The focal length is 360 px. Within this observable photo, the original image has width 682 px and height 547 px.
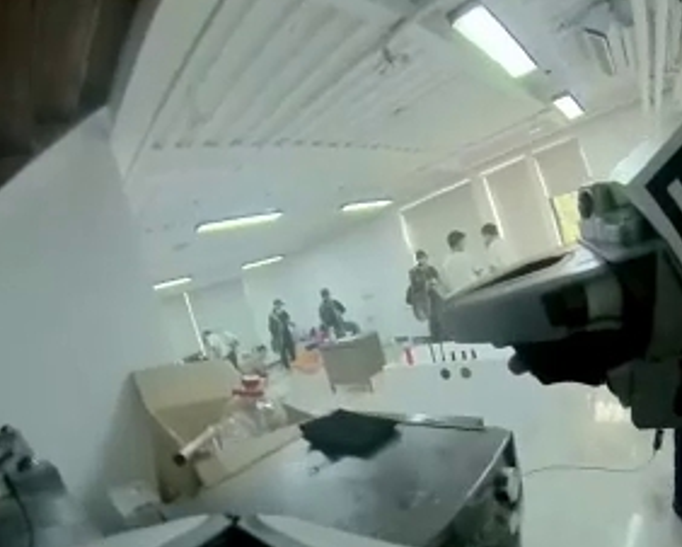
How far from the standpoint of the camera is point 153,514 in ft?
2.926

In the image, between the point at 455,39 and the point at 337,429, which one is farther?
the point at 455,39

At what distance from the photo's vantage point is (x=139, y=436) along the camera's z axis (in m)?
1.358

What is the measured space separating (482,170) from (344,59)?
3847 millimetres

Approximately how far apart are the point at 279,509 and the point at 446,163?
5.223 meters

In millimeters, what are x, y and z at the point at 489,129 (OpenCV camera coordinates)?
(1901, -1799, 4660)

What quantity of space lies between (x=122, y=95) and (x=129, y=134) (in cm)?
30.9

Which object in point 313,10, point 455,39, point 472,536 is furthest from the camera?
point 455,39

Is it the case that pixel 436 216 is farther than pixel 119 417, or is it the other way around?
pixel 436 216

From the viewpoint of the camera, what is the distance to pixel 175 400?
141.8 cm

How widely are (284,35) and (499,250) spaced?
389.5 cm

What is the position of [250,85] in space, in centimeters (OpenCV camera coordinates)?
(-51.1, -120.5, 219.8)

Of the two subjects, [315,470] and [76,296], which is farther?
[76,296]

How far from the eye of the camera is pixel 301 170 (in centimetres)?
391.1

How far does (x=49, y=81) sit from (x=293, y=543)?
68.59 inches

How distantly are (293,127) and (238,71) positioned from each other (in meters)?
1.006

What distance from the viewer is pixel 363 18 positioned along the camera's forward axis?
165.3 cm

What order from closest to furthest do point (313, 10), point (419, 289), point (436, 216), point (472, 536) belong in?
point (472, 536) → point (313, 10) → point (419, 289) → point (436, 216)

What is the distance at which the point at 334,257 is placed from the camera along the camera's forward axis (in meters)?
6.372

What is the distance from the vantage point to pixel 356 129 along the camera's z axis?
347.3 cm

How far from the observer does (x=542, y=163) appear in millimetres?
5210

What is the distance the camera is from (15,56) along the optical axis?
78.3cm

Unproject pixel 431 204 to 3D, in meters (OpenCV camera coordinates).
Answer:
(1.431, -1.082, 5.987)
